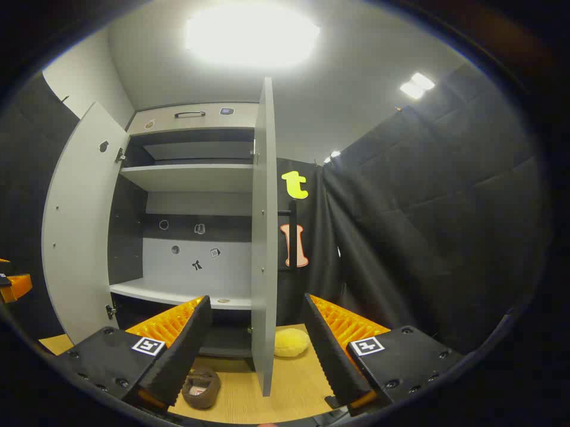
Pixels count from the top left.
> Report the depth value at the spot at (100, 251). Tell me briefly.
Around 13.3 inches.
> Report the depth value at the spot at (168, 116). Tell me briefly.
Around 20.2 inches.
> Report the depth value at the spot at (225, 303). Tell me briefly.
Around 18.0 inches.
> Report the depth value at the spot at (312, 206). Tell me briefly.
Around 54.1 inches.
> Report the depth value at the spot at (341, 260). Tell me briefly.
Around 47.1 inches.
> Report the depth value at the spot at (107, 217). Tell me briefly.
Around 15.1 inches.
